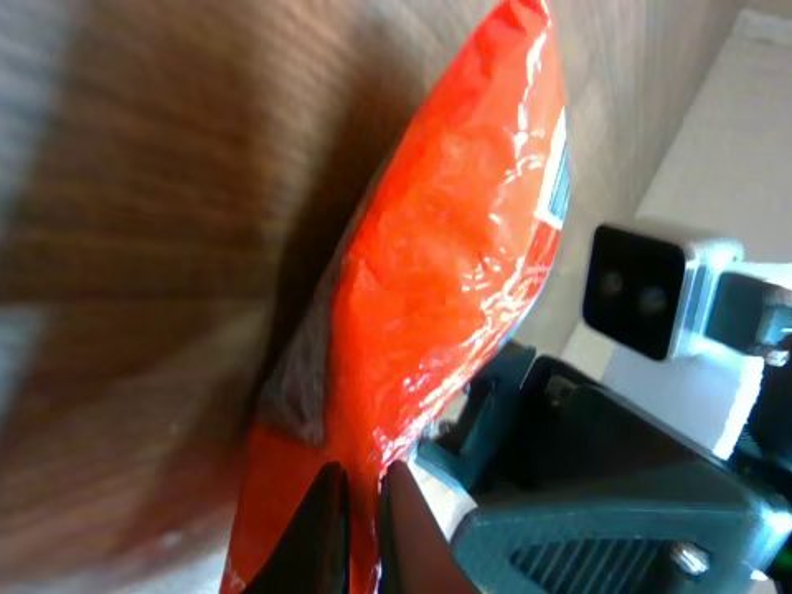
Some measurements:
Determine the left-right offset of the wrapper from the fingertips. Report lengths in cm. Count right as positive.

+1.2

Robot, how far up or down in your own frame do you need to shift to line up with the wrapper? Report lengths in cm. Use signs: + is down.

-3.3

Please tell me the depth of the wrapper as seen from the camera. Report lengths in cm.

9.4

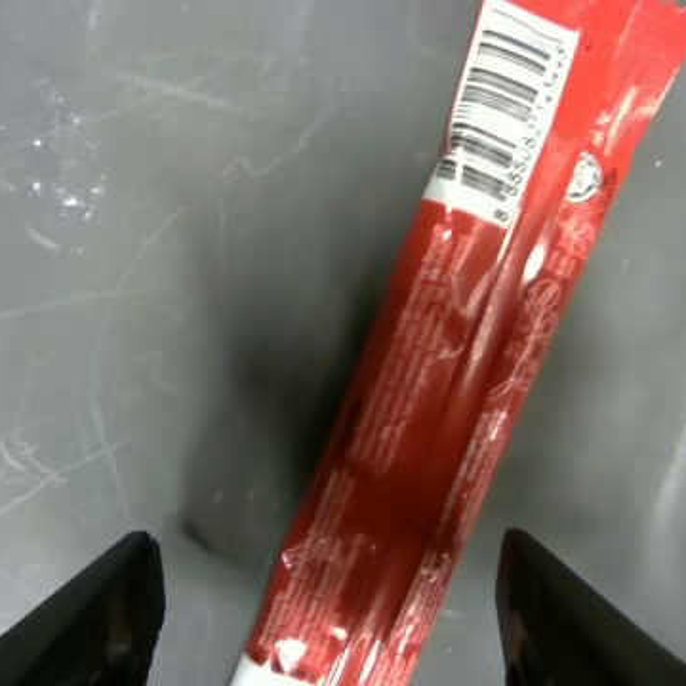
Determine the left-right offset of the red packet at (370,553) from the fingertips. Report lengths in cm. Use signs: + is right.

+0.8

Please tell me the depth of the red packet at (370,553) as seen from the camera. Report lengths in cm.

10.2

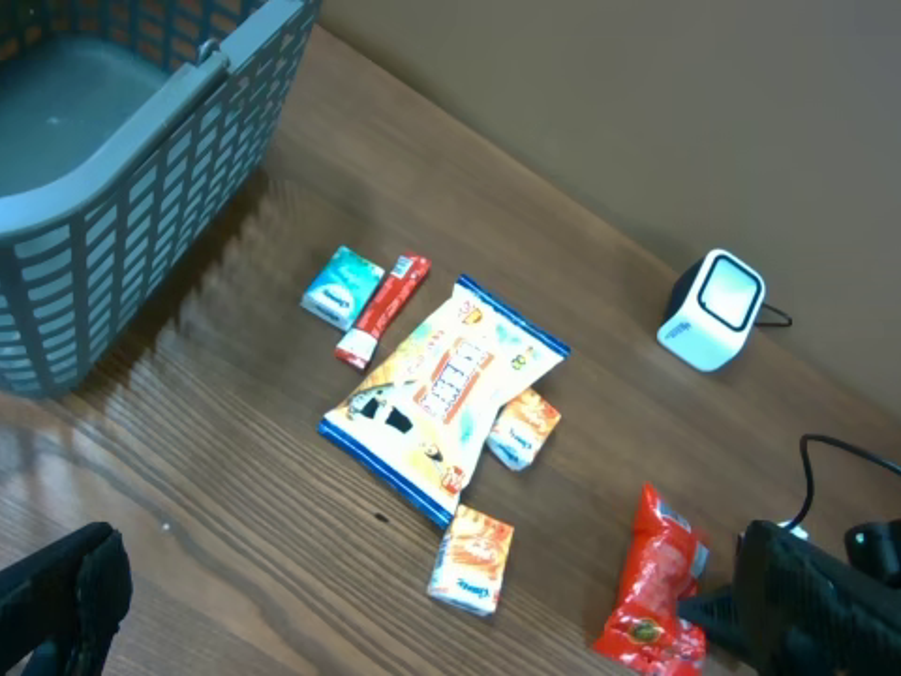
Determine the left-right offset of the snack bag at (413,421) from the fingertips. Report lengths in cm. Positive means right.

-1.6

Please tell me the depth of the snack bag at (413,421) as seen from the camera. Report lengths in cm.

53.8

